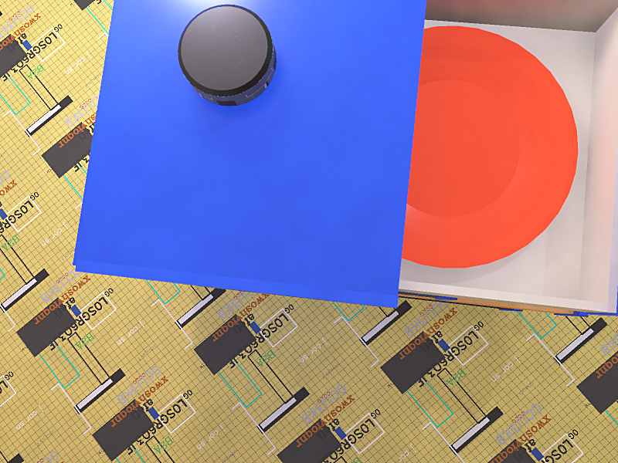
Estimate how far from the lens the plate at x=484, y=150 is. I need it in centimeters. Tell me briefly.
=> Around 64.4 cm.
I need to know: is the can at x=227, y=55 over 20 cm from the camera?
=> yes
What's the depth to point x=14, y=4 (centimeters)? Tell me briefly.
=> Depth: 106.9 cm.
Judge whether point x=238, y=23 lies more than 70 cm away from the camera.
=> no
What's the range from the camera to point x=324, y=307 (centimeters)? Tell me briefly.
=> About 96.8 cm.
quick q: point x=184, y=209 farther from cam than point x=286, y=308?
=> no
